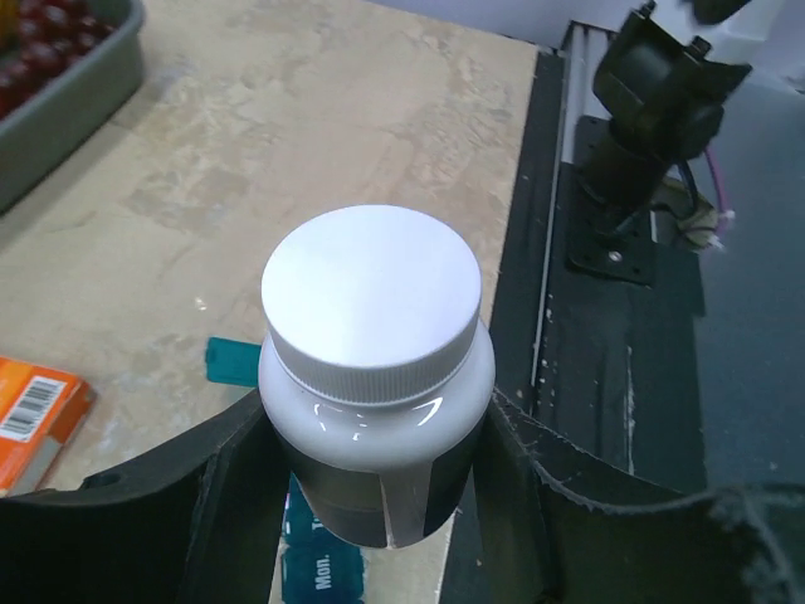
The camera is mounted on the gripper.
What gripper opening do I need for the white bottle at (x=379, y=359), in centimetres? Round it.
5cm

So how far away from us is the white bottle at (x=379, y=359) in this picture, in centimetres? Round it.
8cm

